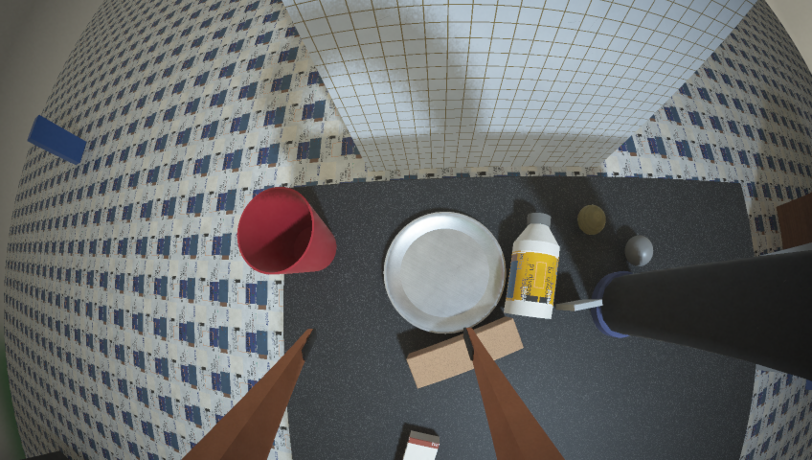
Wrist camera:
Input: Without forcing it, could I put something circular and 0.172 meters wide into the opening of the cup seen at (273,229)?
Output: no
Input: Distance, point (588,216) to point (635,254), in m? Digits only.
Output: 0.088
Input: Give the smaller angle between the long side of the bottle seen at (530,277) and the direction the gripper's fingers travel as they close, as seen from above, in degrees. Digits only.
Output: 78
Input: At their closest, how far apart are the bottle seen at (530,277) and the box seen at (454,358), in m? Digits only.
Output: 0.005
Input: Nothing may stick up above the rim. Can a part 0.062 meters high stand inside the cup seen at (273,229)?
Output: yes
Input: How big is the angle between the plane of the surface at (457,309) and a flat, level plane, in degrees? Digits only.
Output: 0
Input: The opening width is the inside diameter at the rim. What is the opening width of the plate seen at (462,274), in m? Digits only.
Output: 0.148
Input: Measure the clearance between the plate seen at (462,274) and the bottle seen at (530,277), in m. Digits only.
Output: 0.005
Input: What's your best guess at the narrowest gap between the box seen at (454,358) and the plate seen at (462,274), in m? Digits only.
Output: 0.005
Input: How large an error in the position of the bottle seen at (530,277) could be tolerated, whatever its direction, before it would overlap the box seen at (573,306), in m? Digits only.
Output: 0.016
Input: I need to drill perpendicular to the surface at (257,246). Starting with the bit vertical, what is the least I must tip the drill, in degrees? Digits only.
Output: 83
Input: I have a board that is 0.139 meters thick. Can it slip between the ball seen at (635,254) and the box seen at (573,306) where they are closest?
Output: no
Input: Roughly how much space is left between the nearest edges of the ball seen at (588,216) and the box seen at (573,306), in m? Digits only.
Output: 0.085
